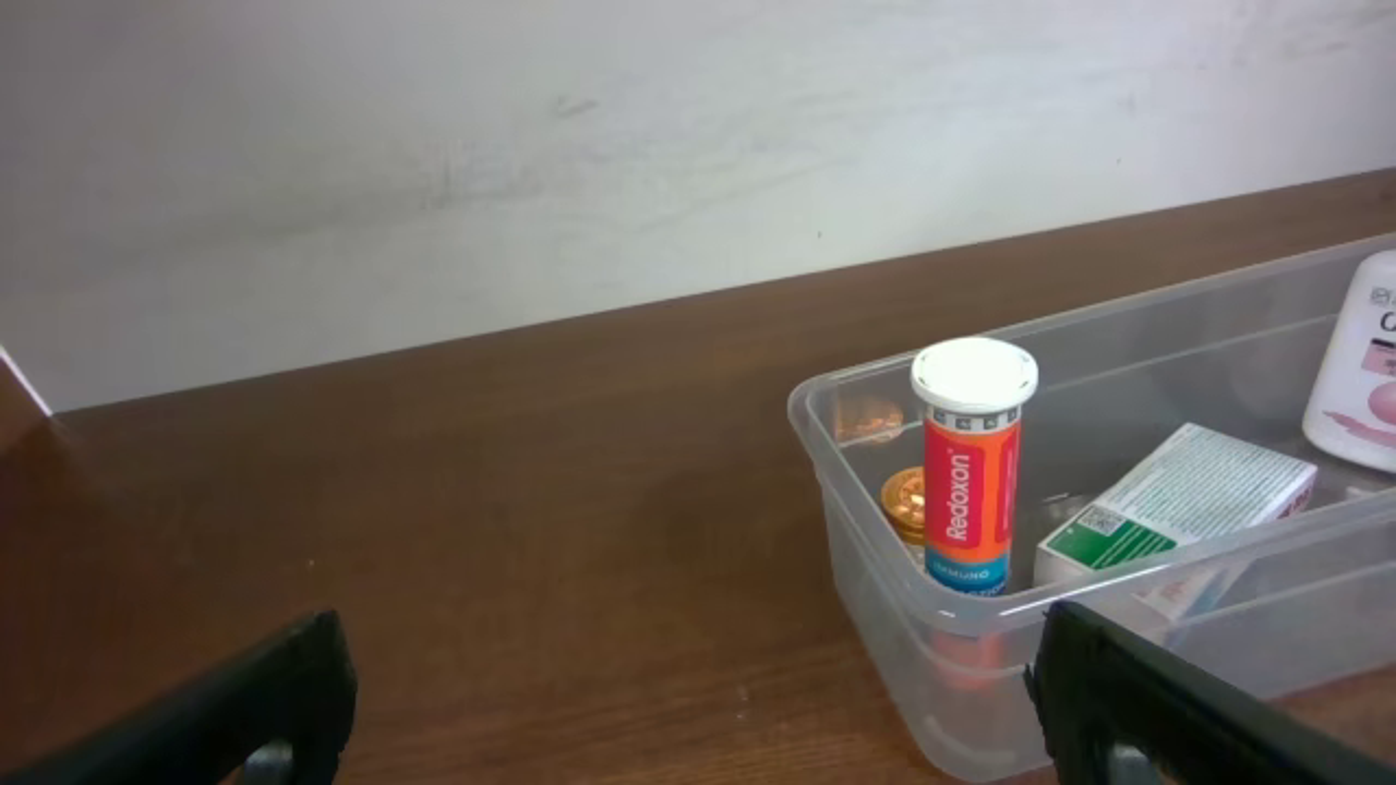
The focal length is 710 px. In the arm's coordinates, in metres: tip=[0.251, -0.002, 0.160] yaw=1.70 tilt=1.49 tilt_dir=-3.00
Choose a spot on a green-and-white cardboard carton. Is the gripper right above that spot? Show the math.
Green-and-white cardboard carton: pixel (1189, 502)
Spot straight below the gripper: below the picture
Gap right in the picture ~ 0.187 m
Gap up in the picture ~ 0.165 m
Picture right, in the arm's axes = (cos(yaw), sin(yaw)) = (cos(1.70), sin(1.70)) = (-0.129, 0.992)
Picture up, in the arm's axes = (-sin(yaw), cos(yaw)) = (-0.992, -0.129)
Move = gap right * picture right + gap up * picture up = 0.187 * (-0.129, 0.992) + 0.165 * (-0.992, -0.129) = (-0.188, 0.164) m
Target = tip + move = (0.251, -0.002) + (-0.188, 0.164) = (0.063, 0.162) m
Distance to move = sqrt((-0.188)**2 + 0.164**2) = 0.249 m
Lined up (within 0.02 m)? 0.249 >= 0.02, so no
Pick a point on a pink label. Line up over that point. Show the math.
Pink label: pixel (1360, 347)
Spot straight below the gripper: below the picture
Gap right in the picture ~ 0.281 m
Gap up in the picture ~ 0.215 m
Picture right, in the arm's axes = (cos(yaw), sin(yaw)) = (cos(1.70), sin(1.70)) = (-0.129, 0.992)
Picture up, in the arm's axes = (-sin(yaw), cos(yaw)) = (-0.992, -0.129)
Move = gap right * picture right + gap up * picture up = 0.281 * (-0.129, 0.992) + 0.215 * (-0.992, -0.129) = (-0.250, 0.251) m
Target = tip + move = (0.251, -0.002) + (-0.250, 0.251) = (0.001, 0.249) m
Distance to move = sqrt((-0.250)**2 + 0.251**2) = 0.354 m
Lined up before the move (within 0.02 m)? 0.354 >= 0.02, so no
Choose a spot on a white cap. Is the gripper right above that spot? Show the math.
White cap: pixel (976, 378)
Spot straight below the gripper: below the picture
Gap right in the picture ~ 0.076 m
Gap up in the picture ~ 0.113 m
Picture right, in the arm's axes = (cos(yaw), sin(yaw)) = (cos(1.70), sin(1.70)) = (-0.129, 0.992)
Picture up, in the arm's axes = (-sin(yaw), cos(yaw)) = (-0.992, -0.129)
Move = gap right * picture right + gap up * picture up = 0.076 * (-0.129, 0.992) + 0.113 * (-0.992, -0.129) = (-0.122, 0.061) m
Target = tip + move = (0.251, -0.002) + (-0.122, 0.061) = (0.129, 0.059) m
Distance to move = sqrt((-0.122)**2 + 0.061**2) = 0.136 m
Lined up (within 0.02 m)? 0.136 >= 0.02, so no
